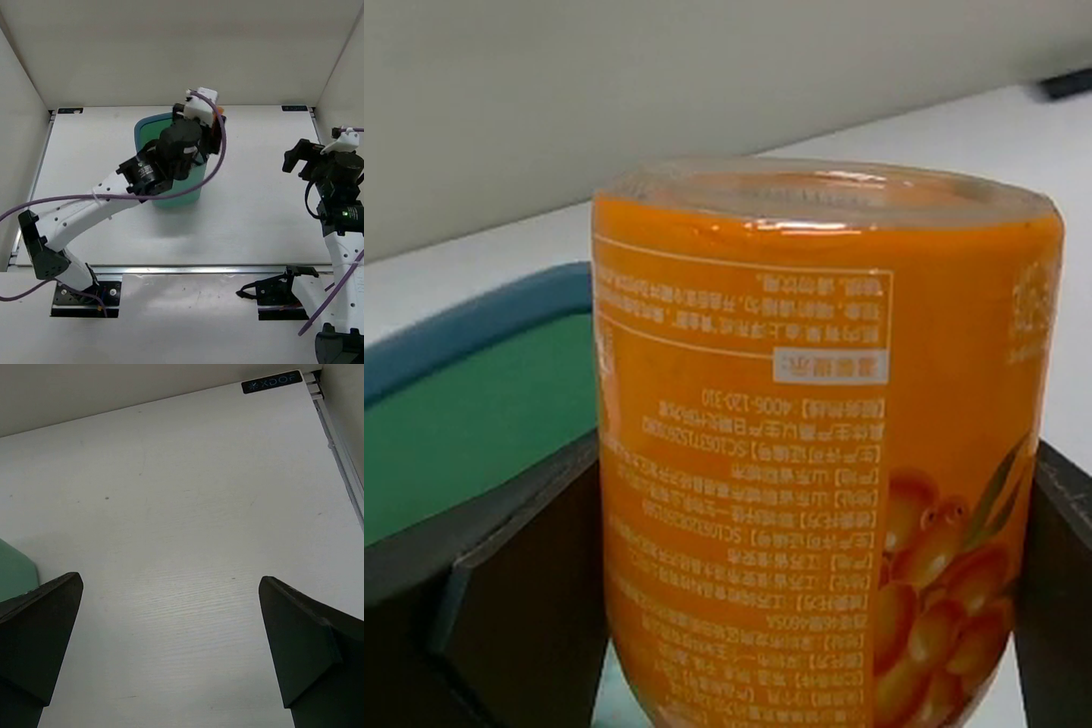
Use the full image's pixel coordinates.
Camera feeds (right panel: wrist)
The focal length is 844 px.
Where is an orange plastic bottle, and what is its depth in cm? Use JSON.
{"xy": [818, 471], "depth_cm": 9.8}
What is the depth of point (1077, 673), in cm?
9.7
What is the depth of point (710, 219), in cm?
9.2
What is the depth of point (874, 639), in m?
0.11
